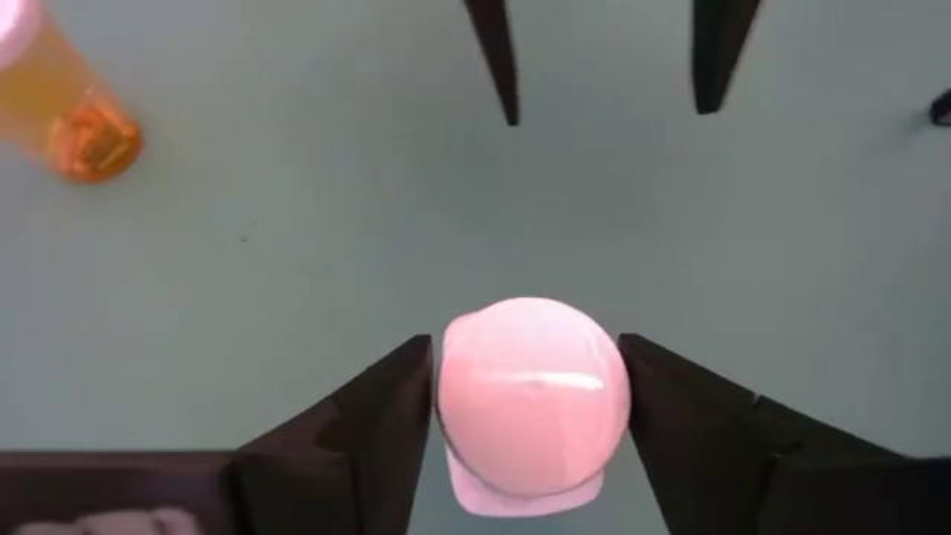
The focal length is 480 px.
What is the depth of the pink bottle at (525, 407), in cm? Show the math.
Real size ~ 3.7 cm
Endpoints: (437, 407), (629, 407)
Size in pixels = 629 - 437 = 192 px
Distance from the camera = focal length * real size / size in pixels = 480 * 3.7 / 192 = 9.2 cm
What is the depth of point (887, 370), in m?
0.187
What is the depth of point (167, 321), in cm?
18.4
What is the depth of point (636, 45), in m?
0.241
